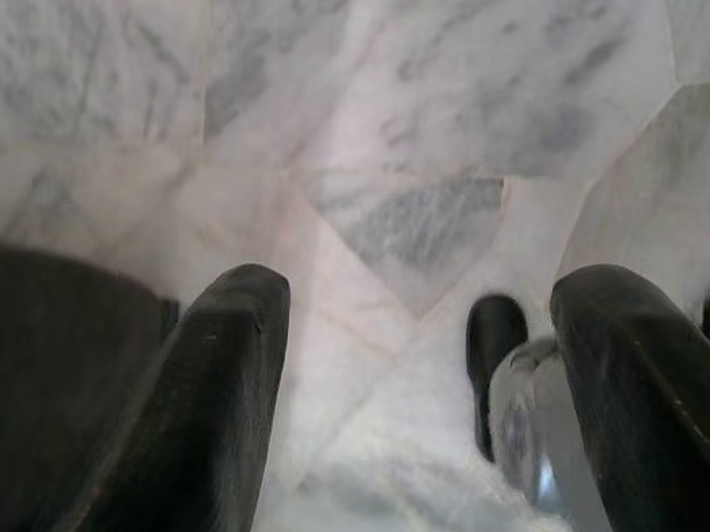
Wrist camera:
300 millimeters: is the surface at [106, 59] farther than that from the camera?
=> Yep.
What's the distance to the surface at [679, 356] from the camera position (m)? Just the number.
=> 0.066
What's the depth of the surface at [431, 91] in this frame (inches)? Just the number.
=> 24.3
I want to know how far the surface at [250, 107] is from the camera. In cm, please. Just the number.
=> 65.2
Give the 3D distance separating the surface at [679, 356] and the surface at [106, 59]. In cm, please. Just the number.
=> 74.6
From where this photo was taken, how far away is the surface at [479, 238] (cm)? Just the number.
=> 61.9
